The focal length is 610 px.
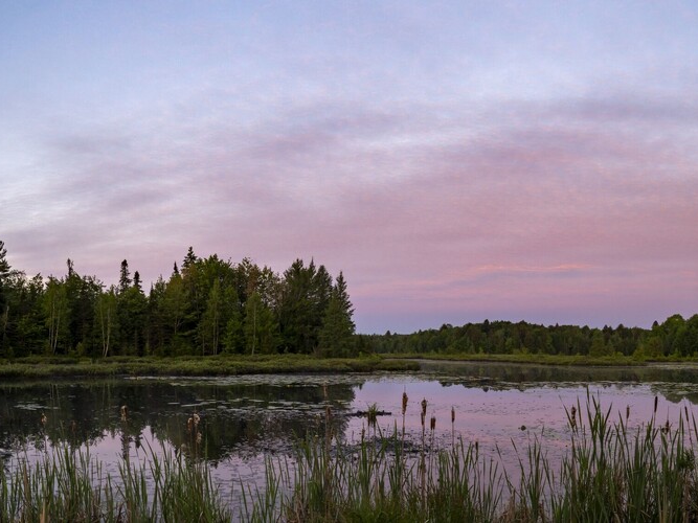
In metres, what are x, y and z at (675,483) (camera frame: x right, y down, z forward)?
(3.29, 2.24, 6.23)

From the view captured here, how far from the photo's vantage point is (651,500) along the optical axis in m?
6.77

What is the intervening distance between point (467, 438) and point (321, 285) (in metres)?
63.1

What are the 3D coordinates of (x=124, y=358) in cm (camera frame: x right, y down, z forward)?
(-2159, 930, 5836)

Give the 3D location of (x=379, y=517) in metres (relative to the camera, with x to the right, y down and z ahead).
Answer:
(0.27, 2.27, 5.43)

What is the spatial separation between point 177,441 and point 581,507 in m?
12.5

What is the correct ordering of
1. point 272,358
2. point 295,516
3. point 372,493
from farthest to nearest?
point 272,358 > point 372,493 > point 295,516

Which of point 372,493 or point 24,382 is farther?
point 24,382

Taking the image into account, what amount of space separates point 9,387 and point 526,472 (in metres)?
32.2

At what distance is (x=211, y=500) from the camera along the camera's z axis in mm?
6588

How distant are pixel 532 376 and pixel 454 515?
43.0 meters

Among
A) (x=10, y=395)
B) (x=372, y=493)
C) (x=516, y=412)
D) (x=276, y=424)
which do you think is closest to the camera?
(x=372, y=493)

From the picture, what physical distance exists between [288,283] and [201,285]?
1088 cm

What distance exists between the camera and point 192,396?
97.0 feet

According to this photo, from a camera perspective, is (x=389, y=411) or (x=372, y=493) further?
(x=389, y=411)

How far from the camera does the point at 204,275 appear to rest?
7858cm

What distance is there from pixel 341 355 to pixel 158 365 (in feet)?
75.1

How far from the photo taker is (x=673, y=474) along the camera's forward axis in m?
6.46

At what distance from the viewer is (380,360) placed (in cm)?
6232

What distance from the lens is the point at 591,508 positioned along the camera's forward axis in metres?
6.15

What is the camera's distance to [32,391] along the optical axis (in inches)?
1271

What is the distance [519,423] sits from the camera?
2102 centimetres

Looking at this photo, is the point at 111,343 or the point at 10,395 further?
the point at 111,343
